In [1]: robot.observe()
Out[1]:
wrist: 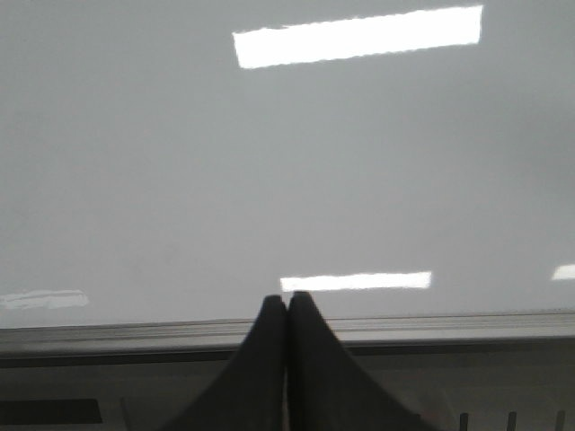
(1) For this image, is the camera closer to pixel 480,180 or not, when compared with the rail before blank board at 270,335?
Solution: No.
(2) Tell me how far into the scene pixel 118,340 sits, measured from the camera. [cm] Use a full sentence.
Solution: Looking through the camera, pixel 118,340 is about 31.8 centimetres away.
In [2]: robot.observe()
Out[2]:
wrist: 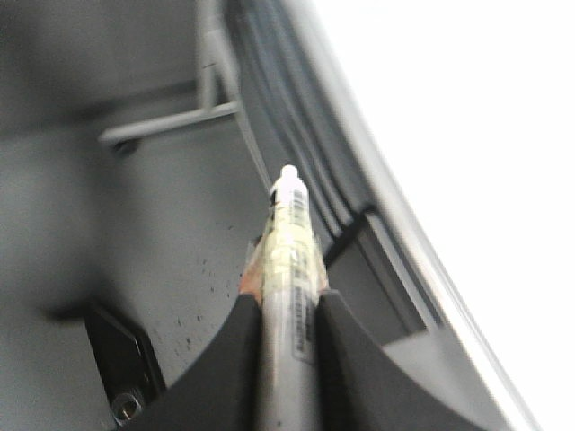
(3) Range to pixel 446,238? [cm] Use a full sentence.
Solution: The distance from the camera to pixel 446,238 is 32.2 centimetres.
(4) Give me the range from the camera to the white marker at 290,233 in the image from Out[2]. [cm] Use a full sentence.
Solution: The z-distance from the camera to the white marker at 290,233 in the image from Out[2] is 13.2 centimetres.
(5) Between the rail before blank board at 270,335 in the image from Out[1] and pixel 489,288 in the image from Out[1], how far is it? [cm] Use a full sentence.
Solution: The 3D distance between pixel 489,288 in the image from Out[1] and the rail before blank board at 270,335 in the image from Out[1] comes to 25.9 centimetres.
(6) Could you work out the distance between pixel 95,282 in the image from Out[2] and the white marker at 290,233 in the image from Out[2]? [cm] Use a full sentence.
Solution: The Euclidean distance from pixel 95,282 in the image from Out[2] to the white marker at 290,233 in the image from Out[2] measures 104.4 centimetres.
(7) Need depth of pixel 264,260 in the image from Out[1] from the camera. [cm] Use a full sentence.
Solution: The z-distance from the camera to pixel 264,260 in the image from Out[1] is 32.3 centimetres.
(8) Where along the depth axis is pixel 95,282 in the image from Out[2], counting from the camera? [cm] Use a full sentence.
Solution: The distance between the lens and pixel 95,282 in the image from Out[2] is 105.1 centimetres.
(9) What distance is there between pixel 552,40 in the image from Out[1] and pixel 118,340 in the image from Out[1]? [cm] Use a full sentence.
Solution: The Euclidean distance from pixel 552,40 in the image from Out[1] to pixel 118,340 in the image from Out[1] measures 38.8 centimetres.
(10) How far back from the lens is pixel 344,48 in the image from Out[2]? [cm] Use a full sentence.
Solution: The picture puts pixel 344,48 in the image from Out[2] at a depth of 38.0 centimetres.
